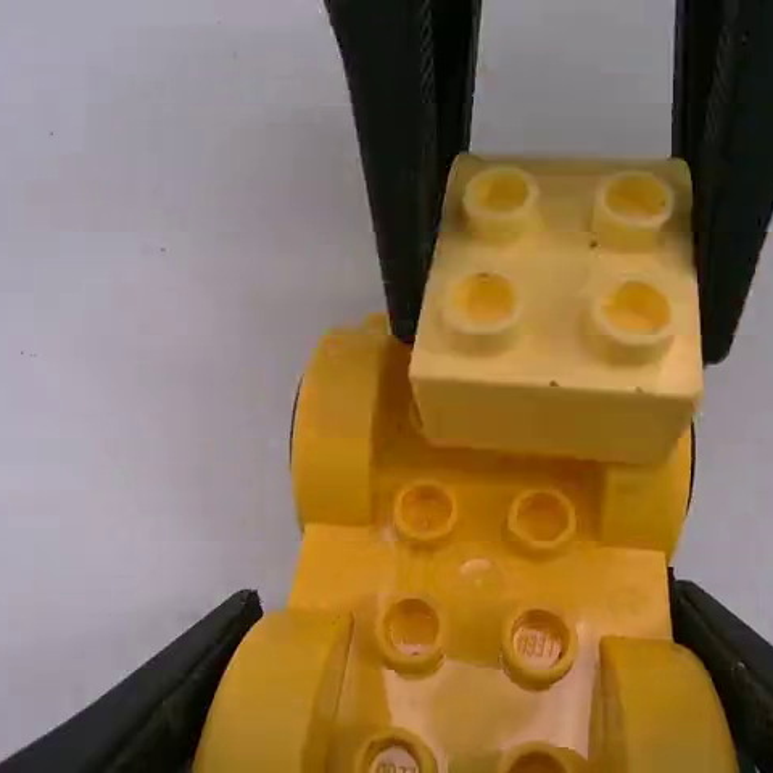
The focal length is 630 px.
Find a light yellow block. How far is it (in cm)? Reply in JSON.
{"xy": [559, 342], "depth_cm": 7.1}
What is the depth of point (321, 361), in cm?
9.3
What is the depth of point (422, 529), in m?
0.09
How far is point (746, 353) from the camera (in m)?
0.13
